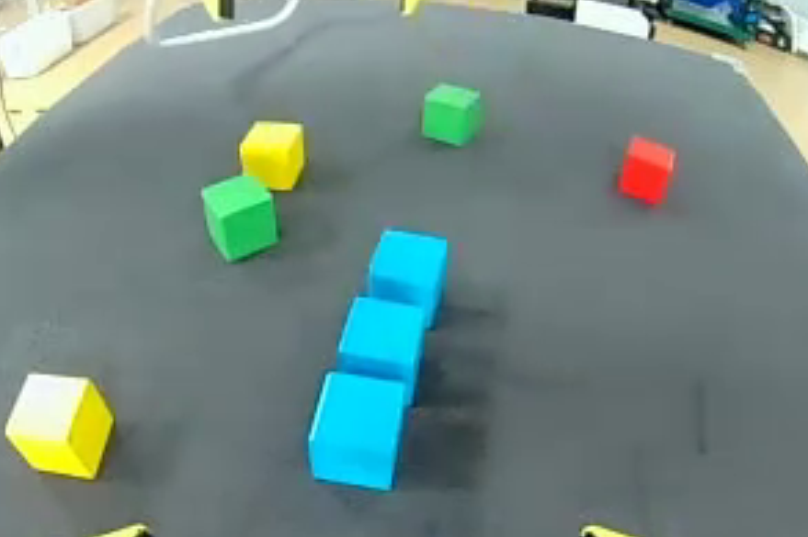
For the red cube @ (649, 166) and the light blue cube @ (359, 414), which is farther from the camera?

red cube

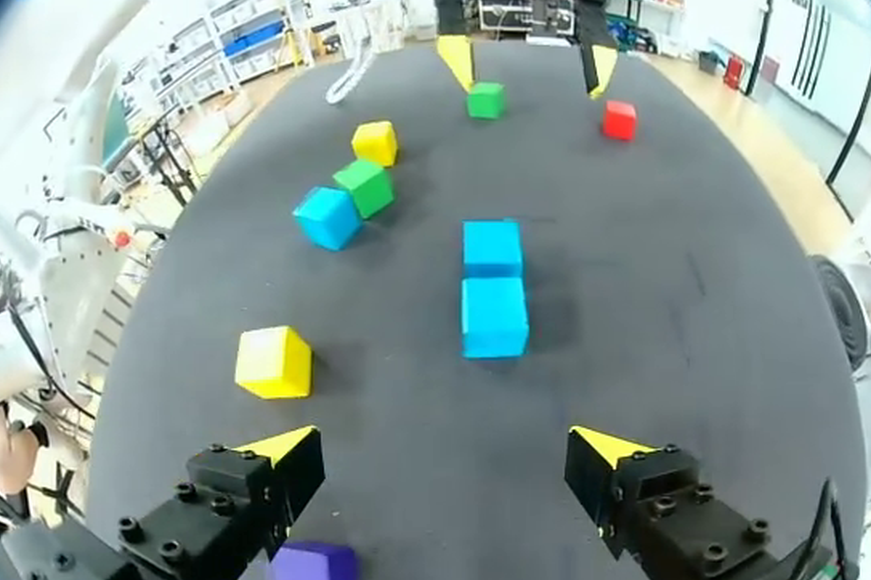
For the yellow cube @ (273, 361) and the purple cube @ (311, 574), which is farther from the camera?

yellow cube

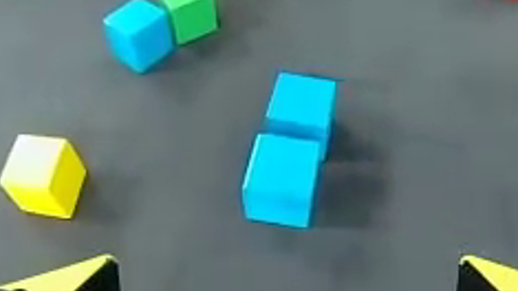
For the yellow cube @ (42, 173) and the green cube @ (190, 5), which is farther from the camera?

green cube

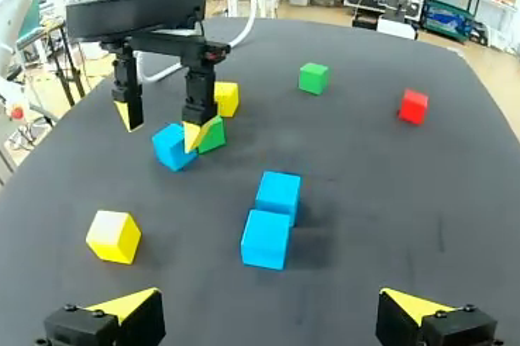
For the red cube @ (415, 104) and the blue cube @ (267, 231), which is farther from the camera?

red cube

